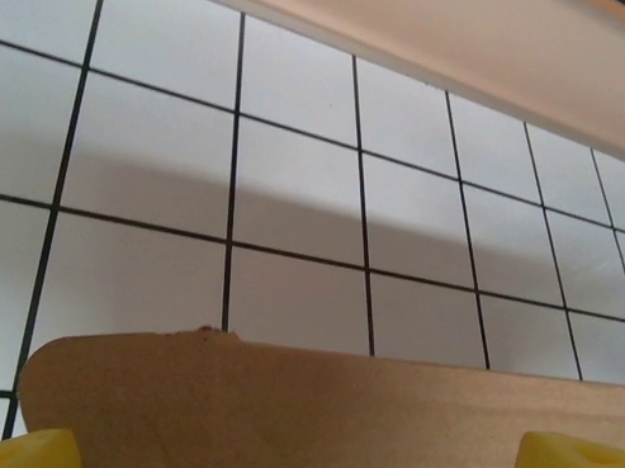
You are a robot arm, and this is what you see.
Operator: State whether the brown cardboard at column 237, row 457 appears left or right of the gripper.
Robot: From what I can see, left.
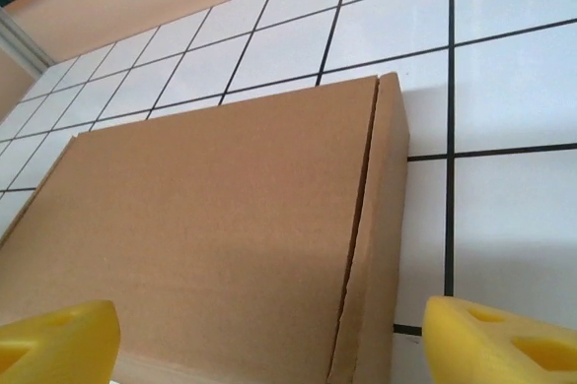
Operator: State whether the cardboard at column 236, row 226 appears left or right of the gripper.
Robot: From what I can see, left.
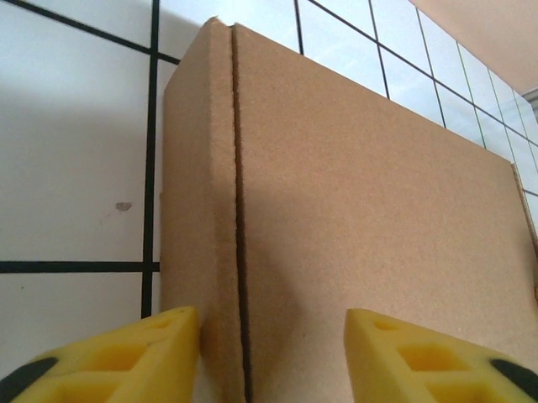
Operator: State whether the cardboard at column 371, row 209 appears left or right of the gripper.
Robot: From what I can see, right.
